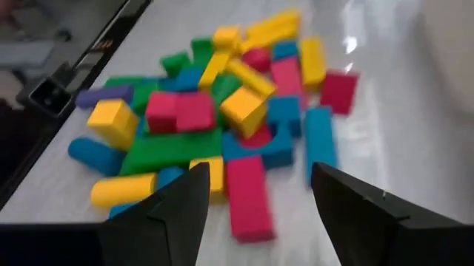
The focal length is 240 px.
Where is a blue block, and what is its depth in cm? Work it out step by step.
Position in the image: (101, 157)
Opposite edges: (91, 167), (100, 143)
Apparent size = √((100 - 91)² + (167 - 143)²) = 26 px
Physical size ≈ 2.7 cm
Depth = focal length × physical size / apparent size = 240 × 2.7 / 26 = 24.9 cm
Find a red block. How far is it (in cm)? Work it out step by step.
Position in the image: (250, 213)
Opposite edges: (240, 159), (255, 242)
Apparent size = √((255 - 240)² + (242 - 159)²) = 84 px
Physical size ≈ 6.5 cm
Depth = focal length × physical size / apparent size = 240 × 6.5 / 84 = 18.6 cm
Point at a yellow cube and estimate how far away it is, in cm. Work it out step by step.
Position in the image: (112, 120)
Opposite edges: (96, 105), (133, 137)
Apparent size = √((133 - 96)² + (137 - 105)²) = 49 px
Physical size ≈ 4.6 cm
Depth = focal length × physical size / apparent size = 240 × 4.6 / 49 = 22.5 cm
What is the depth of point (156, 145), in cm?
22.7
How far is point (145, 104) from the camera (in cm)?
25.2
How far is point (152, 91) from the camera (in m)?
0.257
